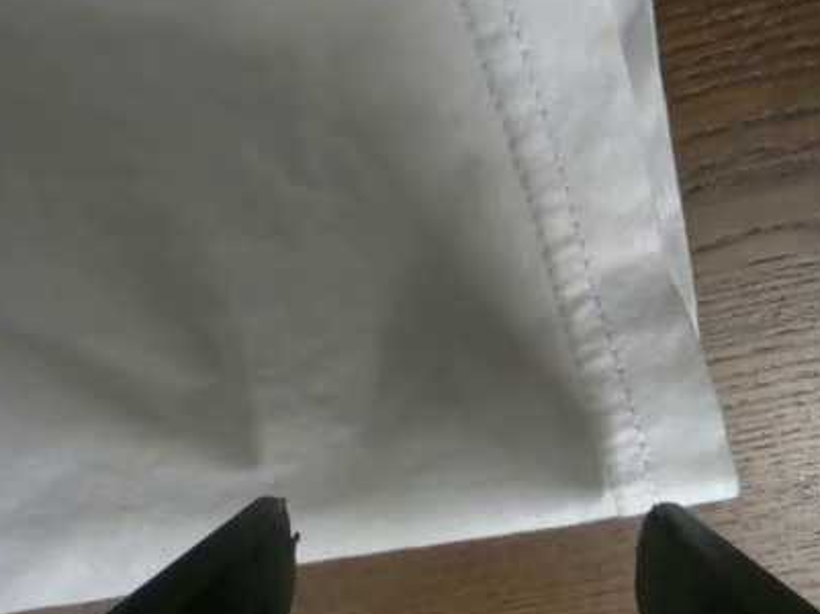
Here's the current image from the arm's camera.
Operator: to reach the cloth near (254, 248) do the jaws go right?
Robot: no
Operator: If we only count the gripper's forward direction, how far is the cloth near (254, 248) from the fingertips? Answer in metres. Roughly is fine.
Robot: 0.04 metres forward.
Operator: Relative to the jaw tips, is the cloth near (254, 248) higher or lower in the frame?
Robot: Higher.
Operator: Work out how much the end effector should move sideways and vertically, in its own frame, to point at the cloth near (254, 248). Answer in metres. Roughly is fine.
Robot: 0.04 metres left; 0.03 metres up.
